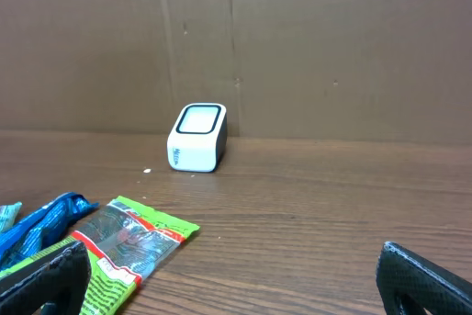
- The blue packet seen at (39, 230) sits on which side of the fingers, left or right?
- Left
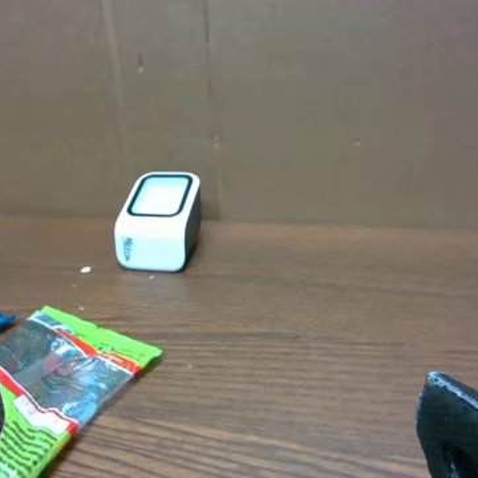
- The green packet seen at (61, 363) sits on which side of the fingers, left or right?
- Left
